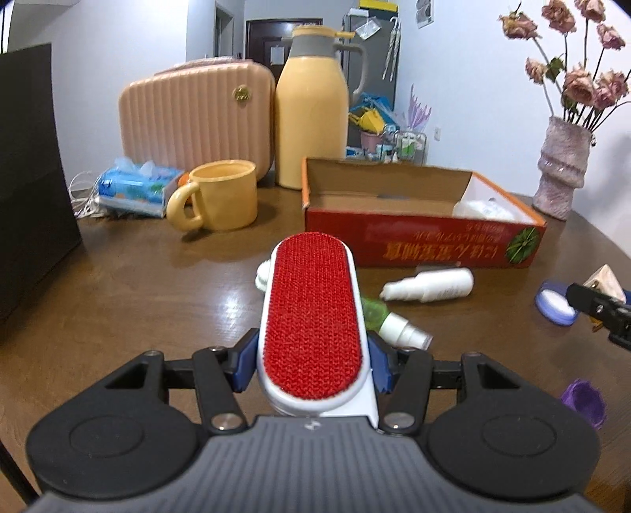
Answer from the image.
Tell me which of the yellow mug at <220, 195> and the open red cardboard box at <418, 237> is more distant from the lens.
the yellow mug

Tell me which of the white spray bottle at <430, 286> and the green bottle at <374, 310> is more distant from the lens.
the white spray bottle

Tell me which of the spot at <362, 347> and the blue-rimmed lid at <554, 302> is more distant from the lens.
the blue-rimmed lid at <554, 302>

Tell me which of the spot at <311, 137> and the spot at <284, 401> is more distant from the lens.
the spot at <311, 137>

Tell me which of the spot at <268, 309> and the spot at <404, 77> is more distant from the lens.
the spot at <404, 77>

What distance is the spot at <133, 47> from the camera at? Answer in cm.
about 183.9 centimeters

